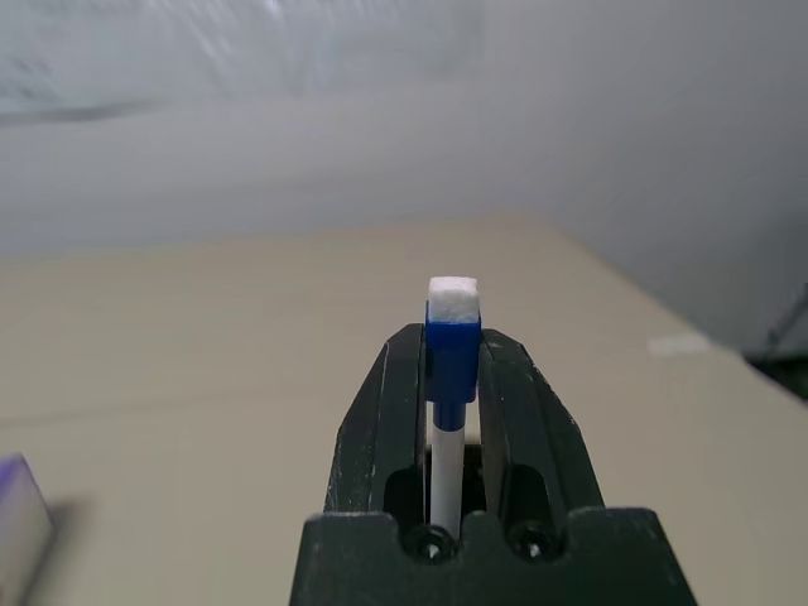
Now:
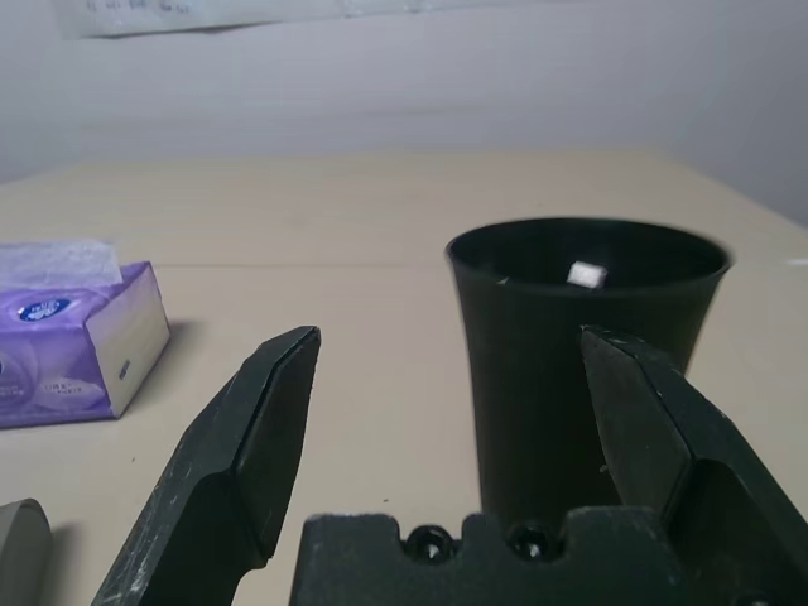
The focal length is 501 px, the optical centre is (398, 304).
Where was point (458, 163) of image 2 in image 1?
[353, 244]
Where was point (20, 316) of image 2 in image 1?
out of view
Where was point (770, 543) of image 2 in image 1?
on the gripper
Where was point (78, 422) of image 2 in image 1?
out of view
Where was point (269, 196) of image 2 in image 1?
[160, 303]
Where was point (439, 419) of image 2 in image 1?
hidden
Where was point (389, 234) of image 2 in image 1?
[288, 347]
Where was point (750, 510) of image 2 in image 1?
on the gripper
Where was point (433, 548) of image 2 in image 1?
on the gripper
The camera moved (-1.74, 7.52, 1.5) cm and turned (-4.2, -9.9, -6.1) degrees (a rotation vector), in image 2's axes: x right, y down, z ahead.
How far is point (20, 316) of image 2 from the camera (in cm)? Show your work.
Same point in image 1: out of view, so can't triangulate
Depth ≈ 25.8 cm
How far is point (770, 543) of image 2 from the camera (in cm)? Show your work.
Same point in image 1: it moves with the camera, so can't triangulate
Depth ≈ 6.5 cm
